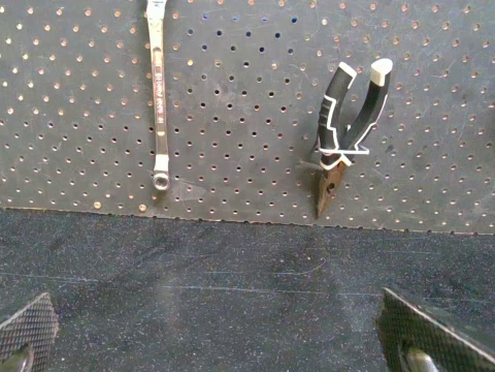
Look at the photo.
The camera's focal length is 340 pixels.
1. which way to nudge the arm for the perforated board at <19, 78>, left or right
Horizontally, the perforated board at <19, 78> is offset from the gripper to the left.
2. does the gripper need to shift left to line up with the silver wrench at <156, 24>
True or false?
True
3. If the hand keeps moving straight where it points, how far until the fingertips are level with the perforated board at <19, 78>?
The fingertips would come level with the perforated board at <19, 78> after a forward move of 251 mm.
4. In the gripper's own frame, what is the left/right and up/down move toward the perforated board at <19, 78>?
In the end effector's frame, pointing the fingers straight at the perforated board at <19, 78> calls for a shift of 199 mm to the left and 25 mm up.
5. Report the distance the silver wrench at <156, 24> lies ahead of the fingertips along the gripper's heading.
Depth-wise, along the approach, the silver wrench at <156, 24> lies in front of the fingers by 228 mm.
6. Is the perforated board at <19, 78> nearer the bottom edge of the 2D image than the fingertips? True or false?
False.
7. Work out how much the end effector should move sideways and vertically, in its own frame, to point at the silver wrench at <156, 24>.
To line the gripper up with the silver wrench at <156, 24> in its own frame, it should move 57 mm to the left and 71 mm up.
